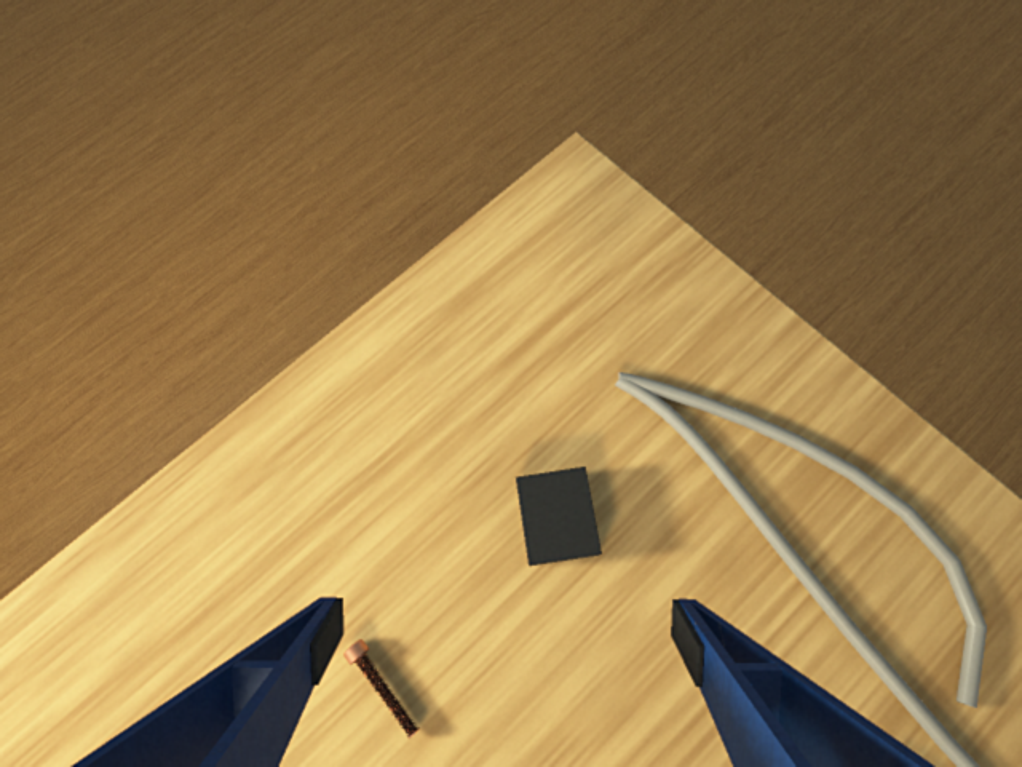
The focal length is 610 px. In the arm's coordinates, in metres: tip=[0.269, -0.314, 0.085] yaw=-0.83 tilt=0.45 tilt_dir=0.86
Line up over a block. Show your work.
Block: at (558, 516)
Spot straight below the gripper: (525, 599)
Gap right in the image: about 0.013 m
Gap up in the image: about 0.032 m
Image right, in the arm's axes = (cos(yaw), sin(yaw)) = (cos(-0.83), sin(-0.83)) = (0.675, -0.738)
Image up, in the arm's axes = (-sin(yaw), cos(yaw)) = (0.738, 0.675)
Move = gap right * image right + gap up * image up = 0.013 * (0.675, -0.738) + 0.032 * (0.738, 0.675) = (0.032, 0.012) m
New position = tip + move = (0.269, -0.314) + (0.032, 0.012) = (0.301, -0.302) m
Length of the move = sqrt(0.032^2 + 0.012^2) = 0.034 m
Lined up already (within 0.02 m)? 0.034 >= 0.02, so no
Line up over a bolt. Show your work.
Bolt: at (379, 684)
Spot straight below the gripper: (525, 599)
Gap right in the image: about -0.057 m
Gap up in the image: about -0.032 m
Image right, in the arm's axes = (cos(yaw), sin(yaw)) = (cos(-0.83), sin(-0.83)) = (0.675, -0.738)
Image up, in the arm's axes = (-sin(yaw), cos(yaw)) = (0.738, 0.675)
Move = gap right * image right + gap up * image up = -0.057 * (0.675, -0.738) + (-0.032) * (0.738, 0.675) = (-0.062, 0.020) m
New position = tip + move = (0.269, -0.314) + (-0.062, 0.020) = (0.207, -0.294) m
Length of the move = sqrt((-0.062)^2 + 0.020^2) = 0.065 m
Lined up already (within 0.02 m)? 0.065 >= 0.02, so no
